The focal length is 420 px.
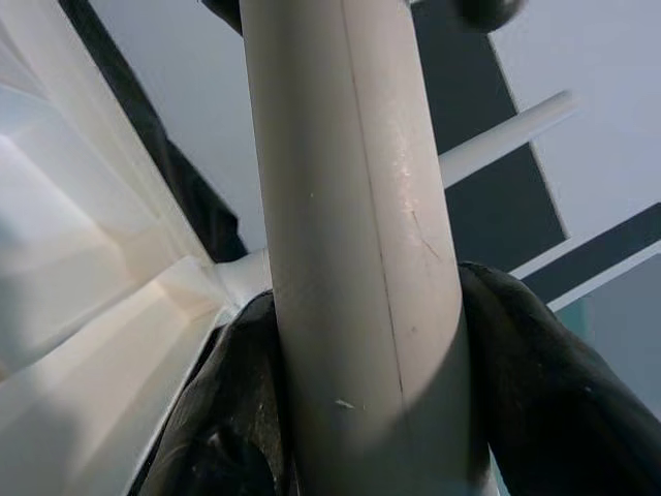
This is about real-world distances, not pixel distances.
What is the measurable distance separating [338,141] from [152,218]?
26.1 cm

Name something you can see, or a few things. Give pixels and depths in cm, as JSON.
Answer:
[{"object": "tube", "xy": [357, 249], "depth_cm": 6.9}]

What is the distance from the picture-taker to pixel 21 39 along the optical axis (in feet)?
0.756

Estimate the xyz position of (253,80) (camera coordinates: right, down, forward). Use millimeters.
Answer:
(-15, -30, 79)

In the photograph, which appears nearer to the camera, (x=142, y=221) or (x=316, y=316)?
(x=316, y=316)

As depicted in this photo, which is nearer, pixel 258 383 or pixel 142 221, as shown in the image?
pixel 258 383

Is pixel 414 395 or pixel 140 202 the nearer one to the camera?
pixel 414 395

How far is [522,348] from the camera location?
0.207ft

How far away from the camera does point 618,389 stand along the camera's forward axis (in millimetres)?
56

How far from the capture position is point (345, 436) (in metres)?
0.067

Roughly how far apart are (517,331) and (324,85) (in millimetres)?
51

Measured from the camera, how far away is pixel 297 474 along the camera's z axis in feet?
0.226

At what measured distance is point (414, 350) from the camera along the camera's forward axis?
0.066 metres

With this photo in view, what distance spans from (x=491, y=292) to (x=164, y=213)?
0.295m

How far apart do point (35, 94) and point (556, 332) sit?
0.270 meters

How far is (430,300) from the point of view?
69 millimetres

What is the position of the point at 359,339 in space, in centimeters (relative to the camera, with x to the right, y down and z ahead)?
(0.5, 1.6, 6.7)

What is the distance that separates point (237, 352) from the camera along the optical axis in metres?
0.068
